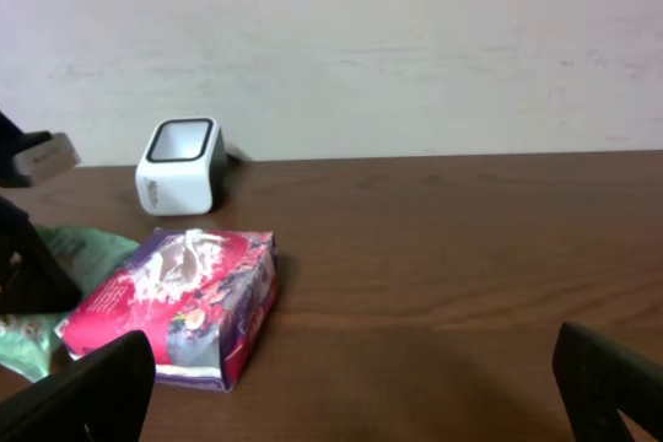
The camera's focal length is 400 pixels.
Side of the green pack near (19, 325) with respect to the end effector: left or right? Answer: Left, judging by the image.
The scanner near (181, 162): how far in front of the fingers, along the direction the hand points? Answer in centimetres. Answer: Something like 36.9 cm.
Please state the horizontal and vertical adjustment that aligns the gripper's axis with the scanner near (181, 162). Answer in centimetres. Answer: The sideways and vertical offset from the gripper's axis to the scanner near (181, 162) is 19.2 cm to the left and 5.9 cm down.
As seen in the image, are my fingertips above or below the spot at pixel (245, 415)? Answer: The fingertips appear above the spot at pixel (245, 415) in the image.
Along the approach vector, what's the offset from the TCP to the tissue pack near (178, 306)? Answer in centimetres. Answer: 14.5 cm ahead.
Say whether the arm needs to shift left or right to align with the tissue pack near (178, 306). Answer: Should be left.
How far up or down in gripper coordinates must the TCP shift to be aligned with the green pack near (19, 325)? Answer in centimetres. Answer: For the arm to point straight at the green pack near (19, 325), its up/down shift in the gripper frame is 10.9 cm down.
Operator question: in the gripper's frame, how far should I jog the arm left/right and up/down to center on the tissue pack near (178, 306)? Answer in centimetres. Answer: Move 11.3 cm to the left and 9.2 cm down.
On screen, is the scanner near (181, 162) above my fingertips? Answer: Yes.
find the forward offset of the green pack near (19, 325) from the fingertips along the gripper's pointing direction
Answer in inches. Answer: 5.7 in or so.
